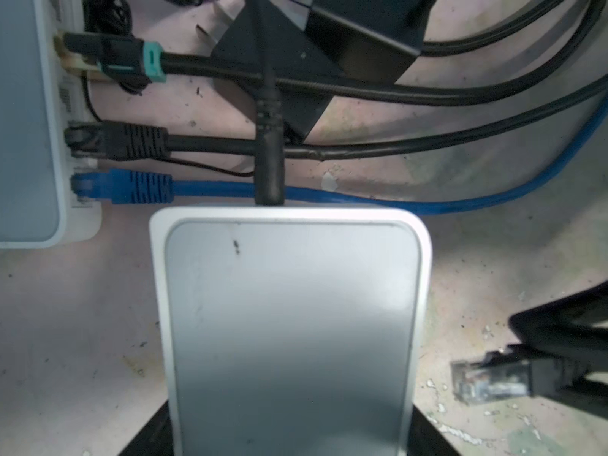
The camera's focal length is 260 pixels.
[request] Can you tell me which is farther away, the spot at pixel (121, 428) or the spot at pixel (573, 22)?
[reply] spot at pixel (573, 22)
[request] Find the distance between the spot at pixel (409, 404) and the camera. Use mm. No need to be exact. Number only.
[reply] 69
[request] In this picture, how far from the camera is the spot at pixel (8, 268)? Use mm. No need to be exact. Number only.
[reply] 104
[request] In this picture, how far from the camera is the spot at pixel (102, 372)? Use mm. No need to be exact. Number only.
[reply] 111
[request] Find the depth of the spot at pixel (7, 84). Use mm. No need to be exact. Number only.
[reply] 82
[request] Depth to the spot at pixel (534, 364), please. Use mm. No need to be exact. Number only.
[reply] 82
[request] Please estimate how far the spot at pixel (102, 372) lies from the spot at pixel (8, 268). Use mm. No need to be exact. Number only.
[reply] 61
[request] Using depth, how far is the spot at pixel (121, 428) from the spot at pixel (534, 364)? Use mm. No need to be exact. Number only.
[reply] 171
